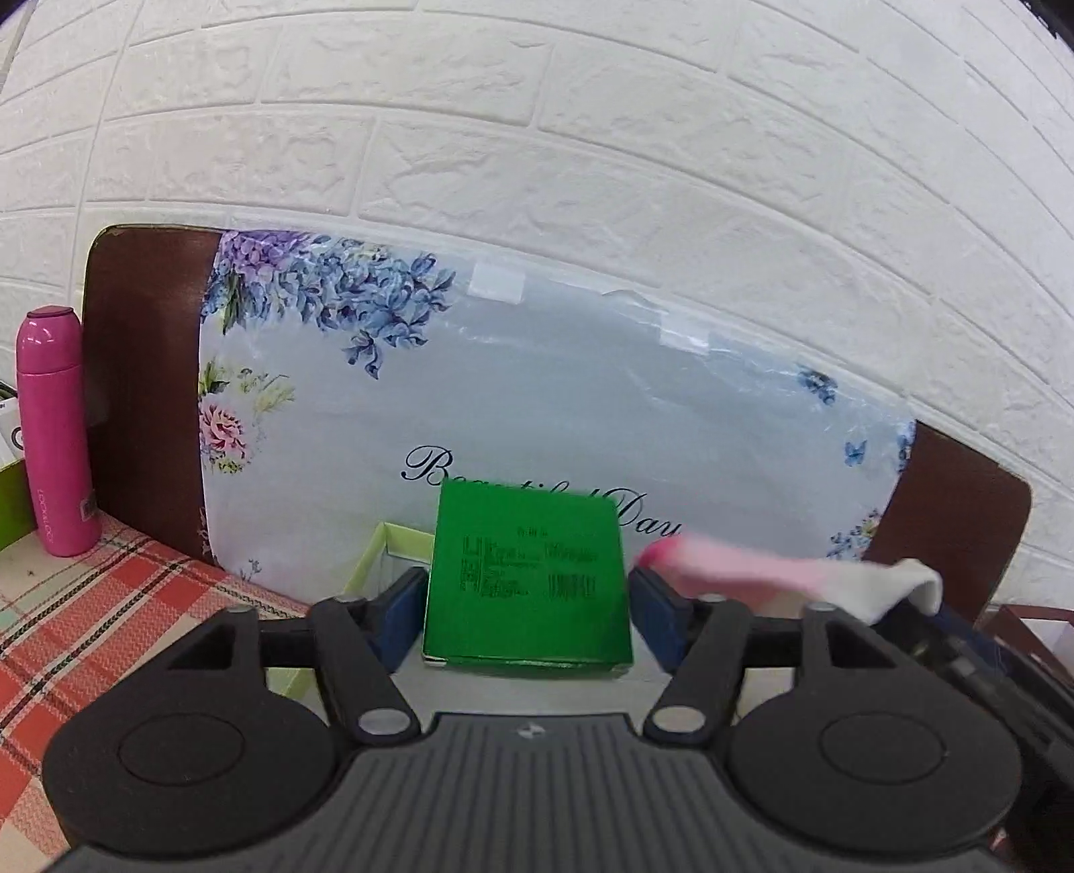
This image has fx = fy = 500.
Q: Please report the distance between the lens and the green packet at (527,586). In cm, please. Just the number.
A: 13.0
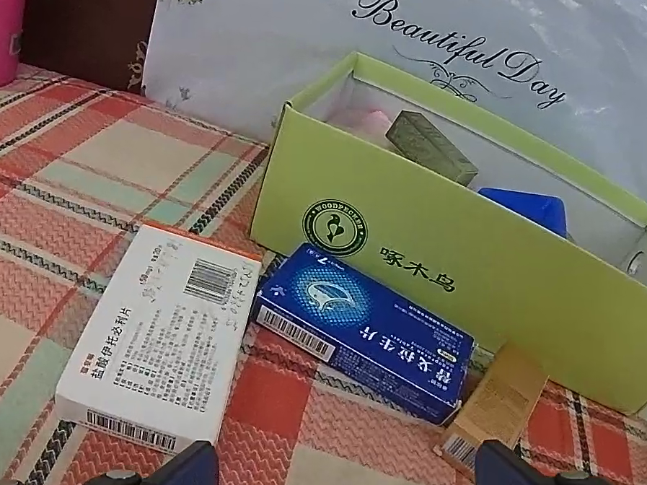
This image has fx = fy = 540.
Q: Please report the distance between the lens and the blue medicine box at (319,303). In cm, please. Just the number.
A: 26.6
